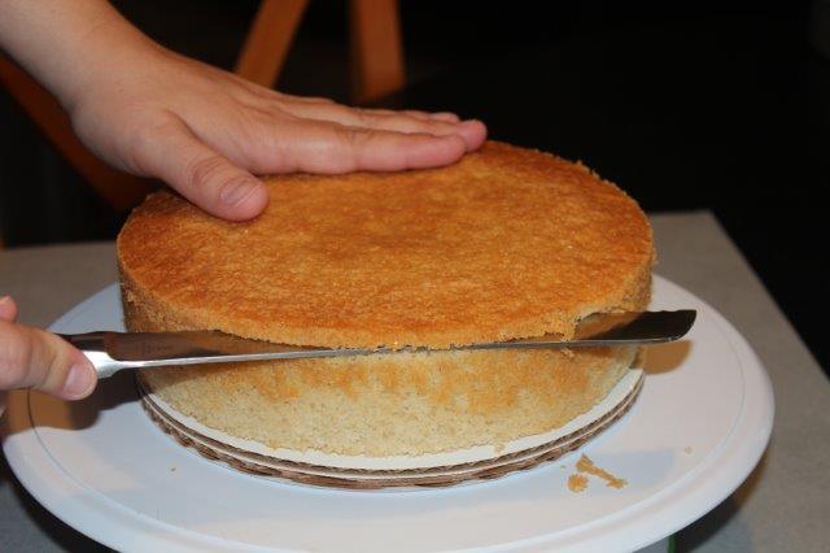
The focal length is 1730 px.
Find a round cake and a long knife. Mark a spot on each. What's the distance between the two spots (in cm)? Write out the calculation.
Round cake: at (394, 297), depth: about 71.1 cm
Long knife: at (258, 351), depth: about 68.8 cm
Gap in the image plane: about 5.8 cm
Depth gap = 71.1 - 68.8 = 2.3 cm
Straight-line distance = sqrt(gap in the image plane^2 + depth gap^2) = sqrt(5.8^2 + 2.3^2) = 6.2 cm
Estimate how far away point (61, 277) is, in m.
1.035
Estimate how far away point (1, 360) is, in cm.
64.7
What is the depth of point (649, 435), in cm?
74.1
